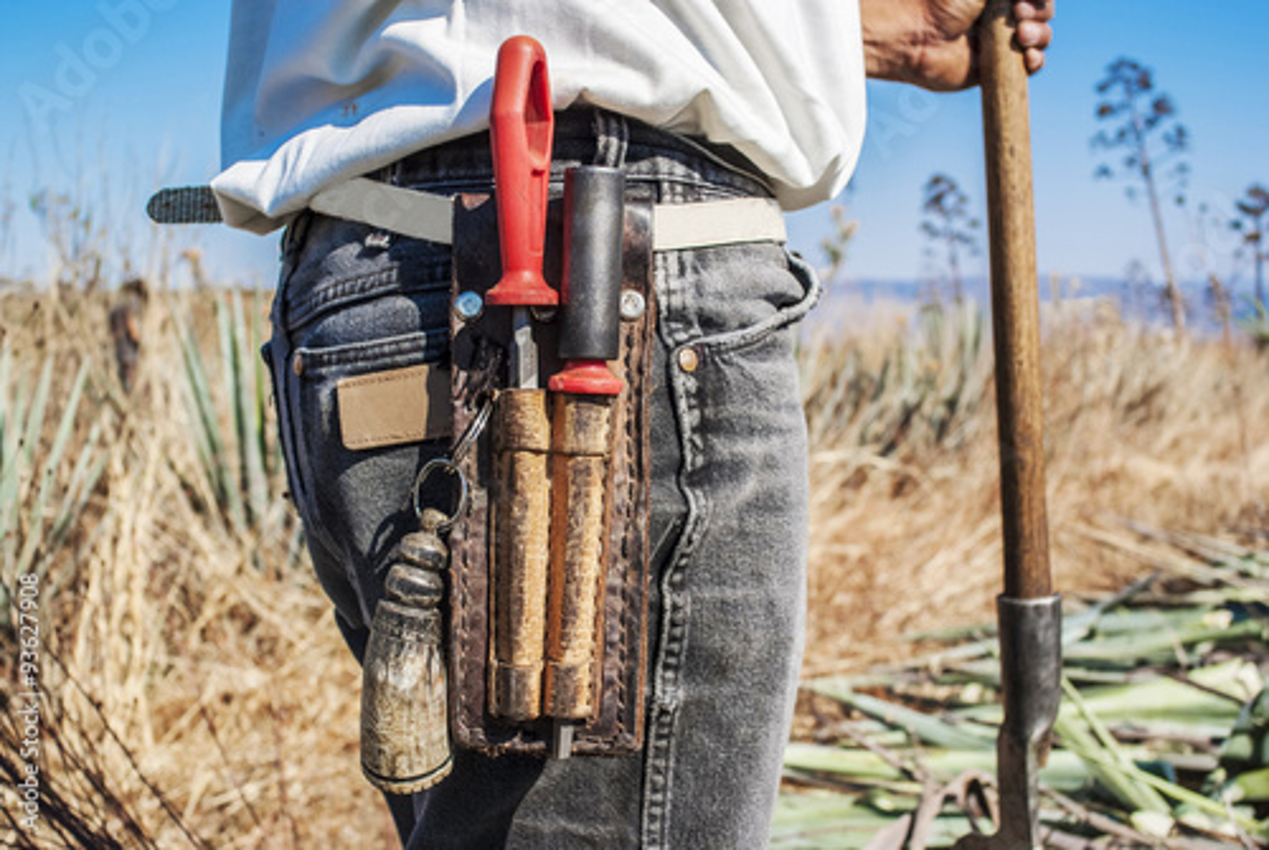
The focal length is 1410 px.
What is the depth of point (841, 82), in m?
0.838
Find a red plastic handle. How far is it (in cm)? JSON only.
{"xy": [521, 171], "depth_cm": 72.9}
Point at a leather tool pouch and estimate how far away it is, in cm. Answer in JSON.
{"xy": [480, 511], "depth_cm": 76.7}
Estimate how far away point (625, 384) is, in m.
0.757
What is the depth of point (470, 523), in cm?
76.4
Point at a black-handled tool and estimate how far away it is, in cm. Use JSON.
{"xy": [585, 440], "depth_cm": 74.6}
